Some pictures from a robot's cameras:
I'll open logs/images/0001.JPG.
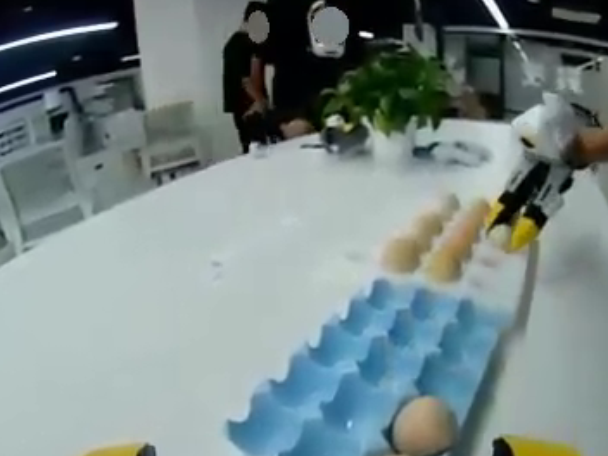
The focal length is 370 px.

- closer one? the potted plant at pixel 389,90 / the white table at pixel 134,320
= white table
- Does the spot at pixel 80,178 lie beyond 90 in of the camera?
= no
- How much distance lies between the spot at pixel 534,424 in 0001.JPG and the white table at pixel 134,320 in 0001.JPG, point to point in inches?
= 17.7
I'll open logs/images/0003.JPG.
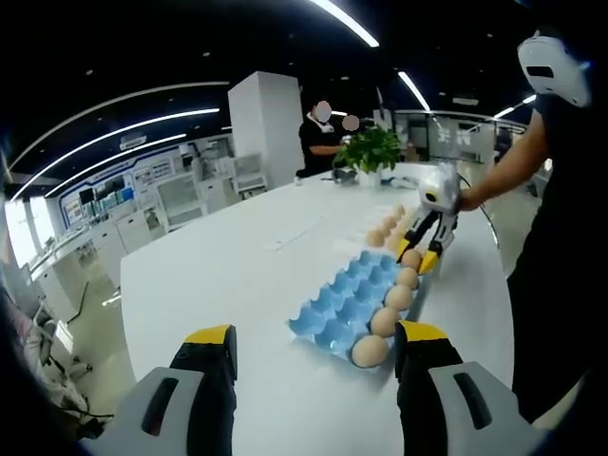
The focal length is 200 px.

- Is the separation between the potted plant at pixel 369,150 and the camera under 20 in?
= no
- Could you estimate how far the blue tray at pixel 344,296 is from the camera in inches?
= 11.8
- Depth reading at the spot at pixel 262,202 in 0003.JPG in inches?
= 39.6
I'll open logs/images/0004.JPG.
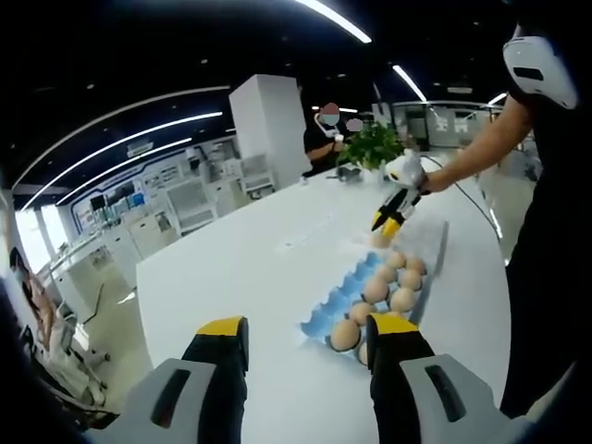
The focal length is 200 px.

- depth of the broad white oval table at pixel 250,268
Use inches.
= 20.2
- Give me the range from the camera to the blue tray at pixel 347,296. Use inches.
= 12.8
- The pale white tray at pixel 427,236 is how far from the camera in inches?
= 16.4
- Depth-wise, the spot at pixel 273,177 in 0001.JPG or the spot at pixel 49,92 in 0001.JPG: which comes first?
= spot at pixel 273,177 in 0001.JPG
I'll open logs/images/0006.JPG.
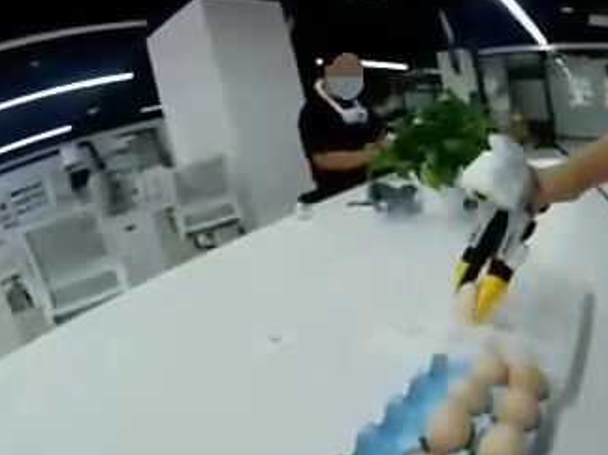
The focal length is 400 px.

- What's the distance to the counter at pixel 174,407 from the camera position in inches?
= 17.8
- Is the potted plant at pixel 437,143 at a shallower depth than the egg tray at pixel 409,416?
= no
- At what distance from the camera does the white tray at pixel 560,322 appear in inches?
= 17.8
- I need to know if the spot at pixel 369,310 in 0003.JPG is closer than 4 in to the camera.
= no
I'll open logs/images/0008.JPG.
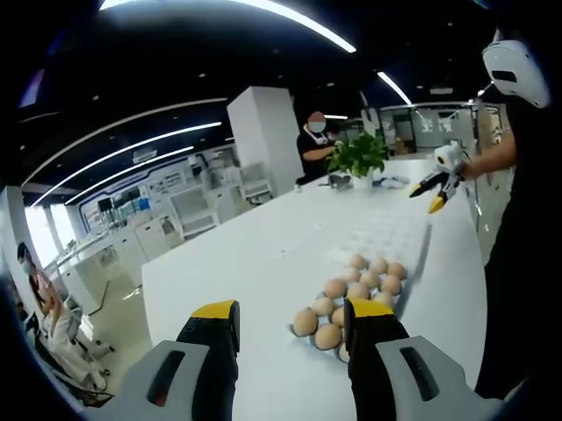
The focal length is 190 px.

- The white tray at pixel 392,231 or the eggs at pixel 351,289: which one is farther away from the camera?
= white tray
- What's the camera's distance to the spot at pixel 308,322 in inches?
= 10.5
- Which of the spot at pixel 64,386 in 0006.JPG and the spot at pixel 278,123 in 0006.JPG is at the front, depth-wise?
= spot at pixel 64,386 in 0006.JPG
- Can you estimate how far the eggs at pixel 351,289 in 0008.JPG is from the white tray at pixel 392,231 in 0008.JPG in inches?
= 10.8
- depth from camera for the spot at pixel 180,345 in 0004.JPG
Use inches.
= 11.2
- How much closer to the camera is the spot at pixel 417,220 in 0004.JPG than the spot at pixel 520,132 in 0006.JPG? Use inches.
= 208.4
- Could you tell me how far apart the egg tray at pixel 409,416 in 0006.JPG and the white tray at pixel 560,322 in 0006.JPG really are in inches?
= 11.1
